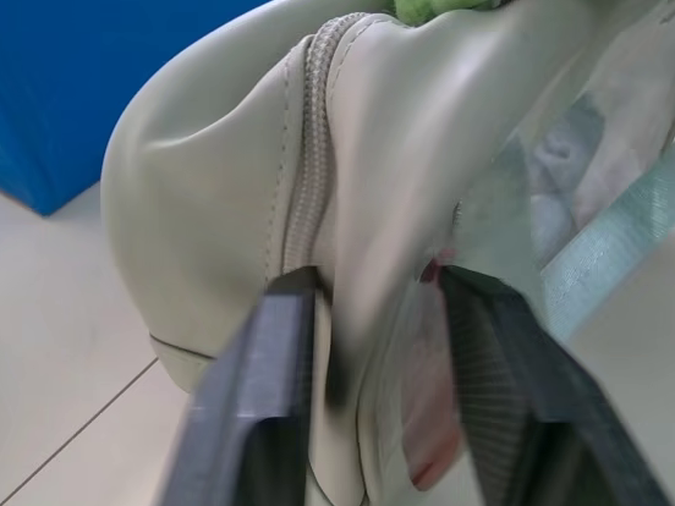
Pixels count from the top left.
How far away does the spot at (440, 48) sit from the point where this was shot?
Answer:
about 0.083 metres
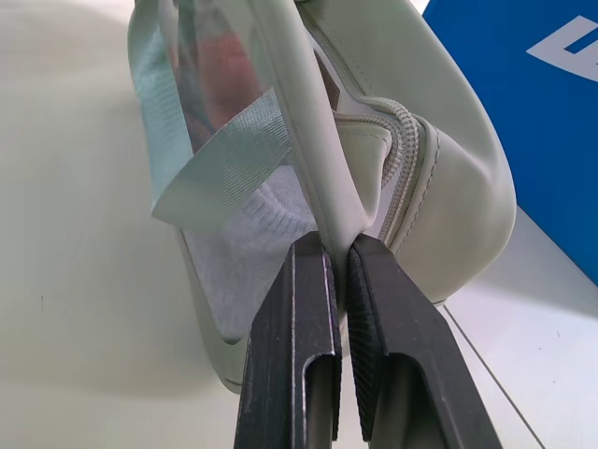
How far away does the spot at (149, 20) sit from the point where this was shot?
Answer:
about 0.191 metres
